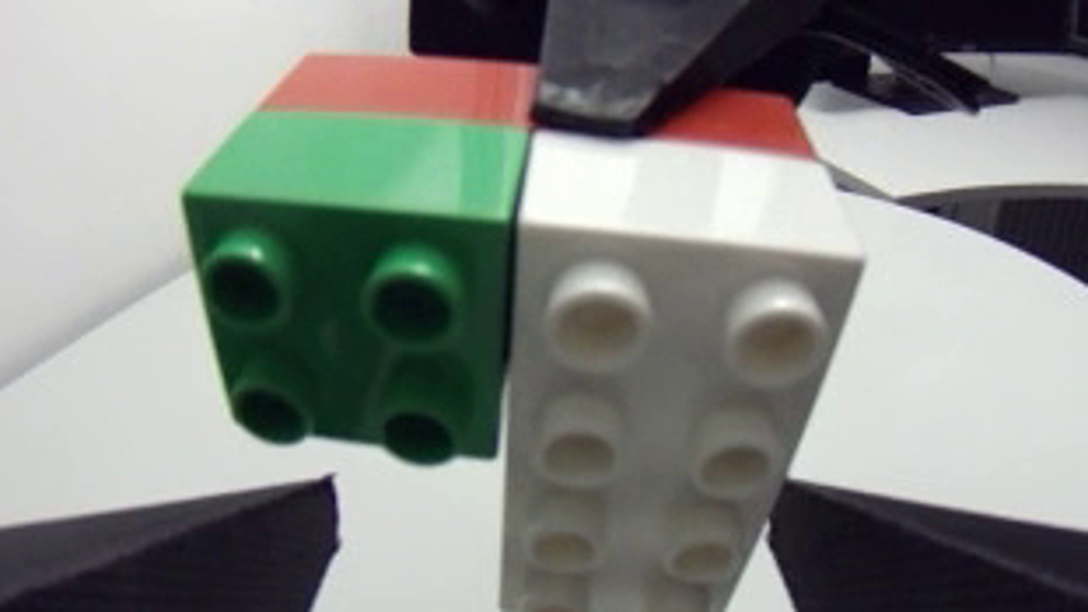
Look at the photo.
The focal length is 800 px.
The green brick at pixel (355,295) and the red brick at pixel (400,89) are 1.1 in apart.
